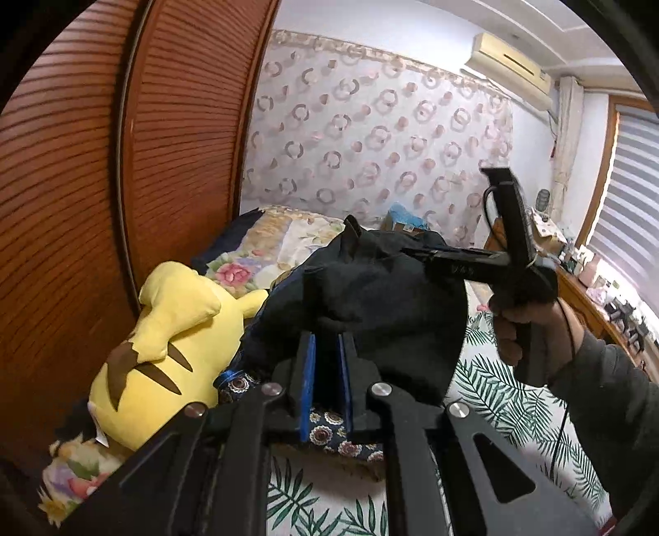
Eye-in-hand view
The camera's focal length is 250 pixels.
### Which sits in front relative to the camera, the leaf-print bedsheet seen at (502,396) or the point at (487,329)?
leaf-print bedsheet seen at (502,396)

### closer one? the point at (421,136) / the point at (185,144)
point at (185,144)

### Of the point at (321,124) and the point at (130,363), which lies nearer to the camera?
point at (130,363)

